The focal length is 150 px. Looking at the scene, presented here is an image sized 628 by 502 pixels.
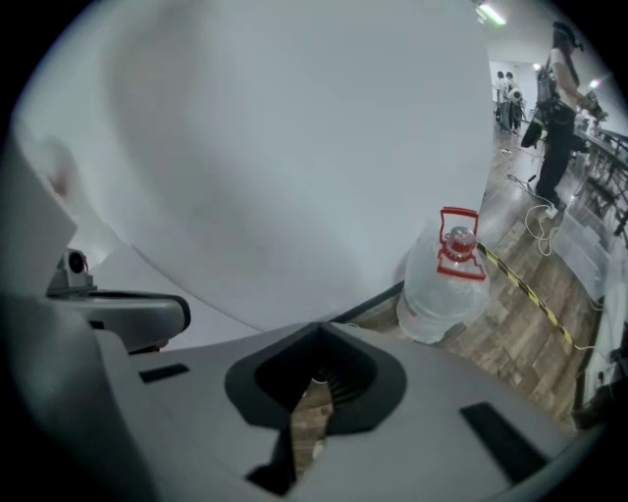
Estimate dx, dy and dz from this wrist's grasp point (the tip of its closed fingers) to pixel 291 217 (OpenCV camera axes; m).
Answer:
(-0.047, -0.123, 0.203)

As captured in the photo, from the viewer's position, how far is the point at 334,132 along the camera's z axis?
22.8 centimetres

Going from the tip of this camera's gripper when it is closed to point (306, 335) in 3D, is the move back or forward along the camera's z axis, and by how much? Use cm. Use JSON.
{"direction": "back", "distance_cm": 2.3}

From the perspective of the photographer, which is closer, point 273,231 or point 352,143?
point 352,143

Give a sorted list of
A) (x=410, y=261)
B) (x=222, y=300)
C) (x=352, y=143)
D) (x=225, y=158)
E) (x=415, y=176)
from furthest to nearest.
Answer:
(x=410, y=261)
(x=222, y=300)
(x=415, y=176)
(x=352, y=143)
(x=225, y=158)

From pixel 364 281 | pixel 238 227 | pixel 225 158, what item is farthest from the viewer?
pixel 364 281

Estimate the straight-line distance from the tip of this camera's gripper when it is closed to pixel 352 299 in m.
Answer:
0.563

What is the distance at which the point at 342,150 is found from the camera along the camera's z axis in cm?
25.2

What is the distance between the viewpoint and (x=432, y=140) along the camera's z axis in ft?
0.892

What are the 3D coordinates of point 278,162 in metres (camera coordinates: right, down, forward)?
(-0.069, -0.156, 0.236)

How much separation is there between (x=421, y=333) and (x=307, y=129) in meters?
0.767

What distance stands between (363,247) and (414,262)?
180mm

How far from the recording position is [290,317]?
557mm

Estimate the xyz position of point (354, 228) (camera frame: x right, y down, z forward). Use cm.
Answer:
(10.0, -5.5, 38.1)

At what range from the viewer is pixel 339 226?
36.3cm

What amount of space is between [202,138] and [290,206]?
0.669 ft

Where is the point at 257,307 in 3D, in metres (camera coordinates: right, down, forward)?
(-0.199, 0.193, 0.457)

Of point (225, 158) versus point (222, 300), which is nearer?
point (225, 158)

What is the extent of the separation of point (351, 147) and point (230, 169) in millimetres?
230

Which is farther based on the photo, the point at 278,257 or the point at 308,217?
the point at 278,257

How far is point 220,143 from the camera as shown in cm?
18.7

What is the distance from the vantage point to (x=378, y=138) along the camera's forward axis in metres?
0.251

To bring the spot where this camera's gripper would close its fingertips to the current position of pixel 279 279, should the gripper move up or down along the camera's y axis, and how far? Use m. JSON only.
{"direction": "down", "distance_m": 0.034}

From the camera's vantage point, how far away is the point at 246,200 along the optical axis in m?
0.259

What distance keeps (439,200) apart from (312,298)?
56.6 centimetres

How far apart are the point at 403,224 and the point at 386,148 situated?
9.61 inches

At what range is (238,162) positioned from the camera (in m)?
0.215
